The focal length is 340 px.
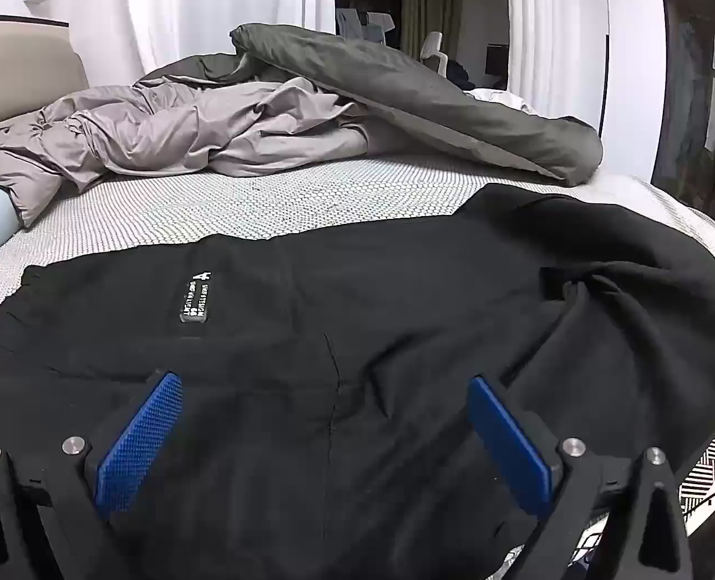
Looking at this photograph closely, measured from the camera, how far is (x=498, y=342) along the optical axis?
24.7 centimetres

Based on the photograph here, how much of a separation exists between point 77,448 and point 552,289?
378 mm

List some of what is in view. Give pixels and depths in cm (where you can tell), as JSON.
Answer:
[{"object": "crumpled grey duvet", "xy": [278, 121], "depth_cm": 71.2}, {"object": "black pants", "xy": [333, 314]}, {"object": "dotted white mattress", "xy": [222, 204]}, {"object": "small white label", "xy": [196, 301]}]

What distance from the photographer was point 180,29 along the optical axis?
1397 millimetres

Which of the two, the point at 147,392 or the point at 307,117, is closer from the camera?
the point at 147,392

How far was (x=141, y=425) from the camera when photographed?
0.078 metres

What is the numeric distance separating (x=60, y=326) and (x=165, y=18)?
7.103 feet

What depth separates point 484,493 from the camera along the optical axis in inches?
6.32

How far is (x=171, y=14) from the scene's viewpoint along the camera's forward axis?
4.335 feet

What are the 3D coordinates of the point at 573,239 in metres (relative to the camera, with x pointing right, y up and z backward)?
(0.256, 0.058, -0.340)

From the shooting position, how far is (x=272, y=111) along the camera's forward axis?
70.5 cm

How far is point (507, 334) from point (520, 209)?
0.220 meters

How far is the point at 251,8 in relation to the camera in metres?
1.372

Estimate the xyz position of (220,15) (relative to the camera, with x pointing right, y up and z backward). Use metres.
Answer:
(-0.751, 1.601, -1.378)

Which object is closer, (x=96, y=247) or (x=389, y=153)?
(x=96, y=247)

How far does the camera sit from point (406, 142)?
76.5 centimetres

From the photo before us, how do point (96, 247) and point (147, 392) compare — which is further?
point (96, 247)

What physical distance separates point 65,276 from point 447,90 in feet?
2.553
